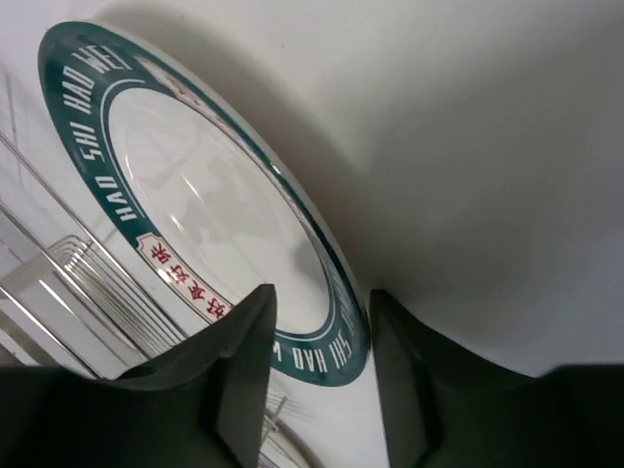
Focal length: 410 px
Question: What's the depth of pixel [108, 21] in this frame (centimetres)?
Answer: 14.4

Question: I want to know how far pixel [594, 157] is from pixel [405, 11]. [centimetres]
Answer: 4.4

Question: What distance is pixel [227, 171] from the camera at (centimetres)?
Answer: 14.5

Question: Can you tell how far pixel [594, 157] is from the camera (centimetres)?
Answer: 7.1

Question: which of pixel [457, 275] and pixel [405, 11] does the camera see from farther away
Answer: pixel [457, 275]

